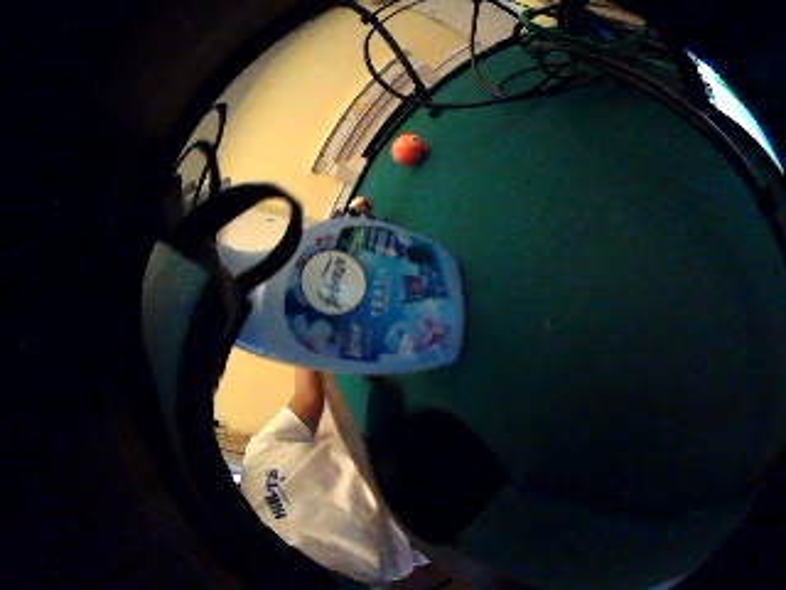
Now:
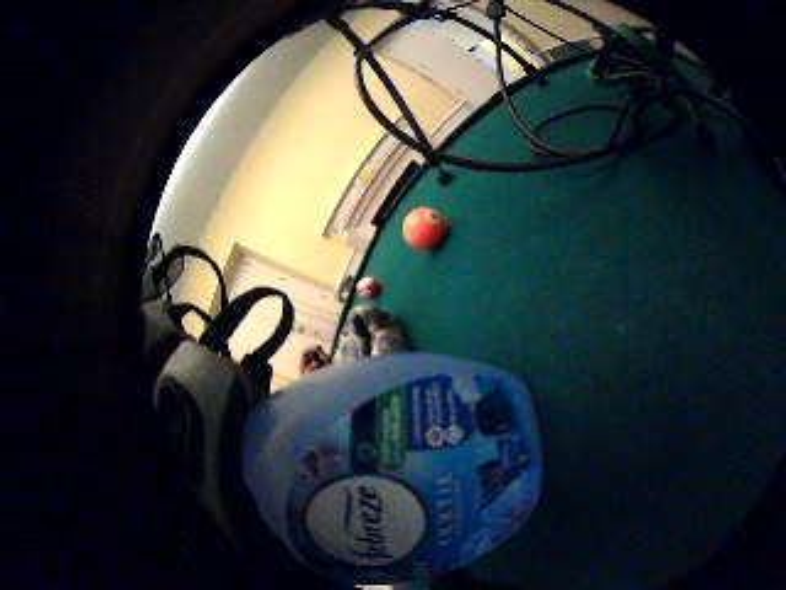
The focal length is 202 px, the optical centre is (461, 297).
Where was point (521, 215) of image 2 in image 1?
[478, 140]
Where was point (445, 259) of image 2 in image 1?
[422, 173]
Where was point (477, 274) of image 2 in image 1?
[442, 180]
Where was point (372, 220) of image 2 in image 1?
[362, 153]
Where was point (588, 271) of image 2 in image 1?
[502, 169]
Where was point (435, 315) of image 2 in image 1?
[410, 214]
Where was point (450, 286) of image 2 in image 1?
[423, 192]
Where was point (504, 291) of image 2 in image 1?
[455, 188]
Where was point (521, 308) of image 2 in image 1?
[462, 196]
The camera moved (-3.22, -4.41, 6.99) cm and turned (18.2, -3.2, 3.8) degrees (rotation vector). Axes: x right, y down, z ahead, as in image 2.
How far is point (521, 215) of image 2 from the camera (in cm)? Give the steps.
In image 1: (478, 140)
Lens distortion: too large to triangulate
Depth by eye ≈ 16.3 cm
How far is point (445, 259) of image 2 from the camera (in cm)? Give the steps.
In image 1: (422, 173)
Lens distortion: too large to triangulate
Depth by eye ≈ 25.2 cm
